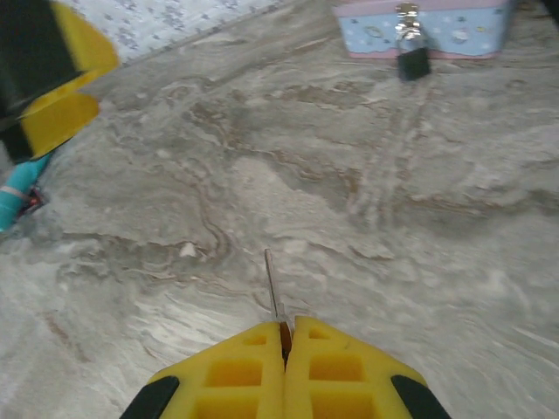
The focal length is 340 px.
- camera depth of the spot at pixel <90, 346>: 39 cm
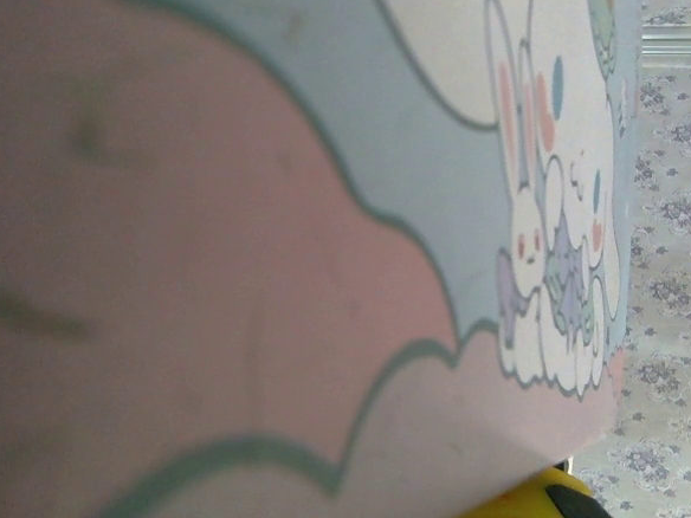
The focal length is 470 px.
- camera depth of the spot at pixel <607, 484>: 60 cm
